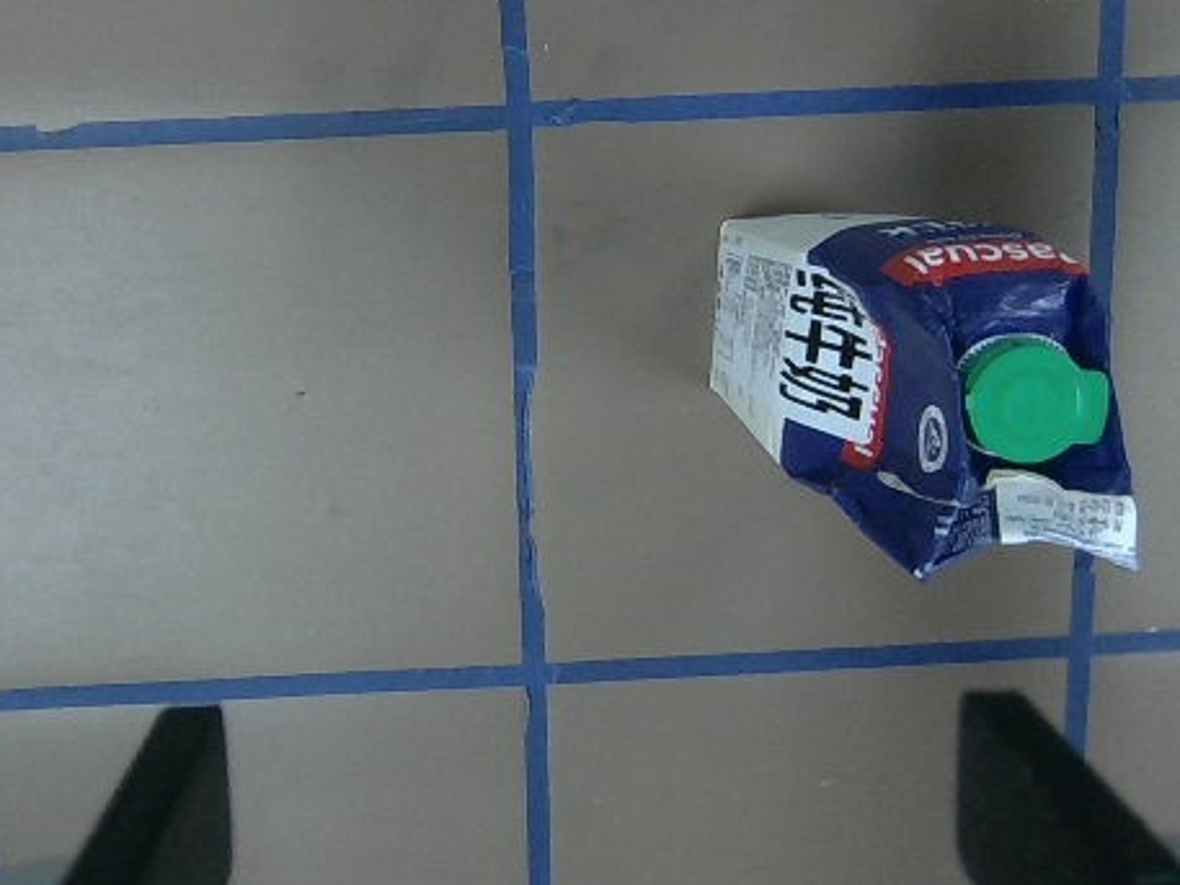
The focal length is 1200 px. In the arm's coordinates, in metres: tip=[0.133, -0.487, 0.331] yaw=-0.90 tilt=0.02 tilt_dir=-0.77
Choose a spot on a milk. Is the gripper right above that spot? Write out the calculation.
Milk: at (907, 383)
Where the gripper would land: (510, 344)
Offset right in the picture ≈ 0.105 m
Offset up in the picture ≈ 0.011 m, ignoring height (the point only appears below the landing spot because of the viewpoint)
Picture right, in the arm's axes = (cos(yaw), sin(yaw)) = (cos(-0.90), sin(-0.90)) = (0.622, -0.783)
Picture up, in the arm's axes = (-sin(yaw), cos(yaw)) = (0.783, 0.622)
Move = offset right × picture right + offset up × picture up = 0.105 × (0.622, -0.783) + 0.011 × (0.783, 0.622) = (0.074, -0.075) m
Target = tip + move = (0.133, -0.487) + (0.074, -0.075) = (0.207, -0.562) m
Distance to move = √(0.074² + (-0.075)²) = 0.105 m
Lined up (within 0.02 m)? 0.105 ≥ 0.02, so no
